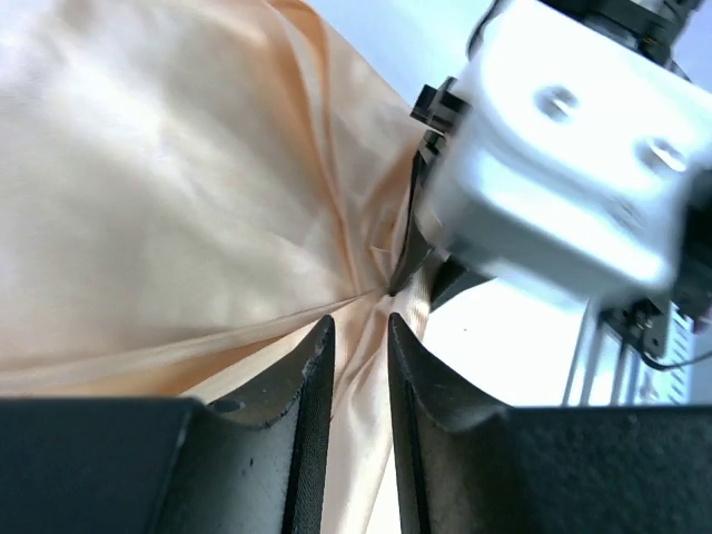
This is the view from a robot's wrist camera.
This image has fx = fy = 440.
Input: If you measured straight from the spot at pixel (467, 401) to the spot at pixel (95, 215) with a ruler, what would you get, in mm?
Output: About 173 mm.
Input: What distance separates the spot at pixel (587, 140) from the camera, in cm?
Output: Its depth is about 6.9 cm.
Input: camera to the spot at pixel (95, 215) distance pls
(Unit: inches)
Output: The depth is 7.2 in.
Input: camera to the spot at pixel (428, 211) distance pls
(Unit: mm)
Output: The depth is 89 mm.
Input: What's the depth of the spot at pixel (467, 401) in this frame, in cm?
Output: About 8.0 cm.
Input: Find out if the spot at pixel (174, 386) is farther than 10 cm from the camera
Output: Yes.
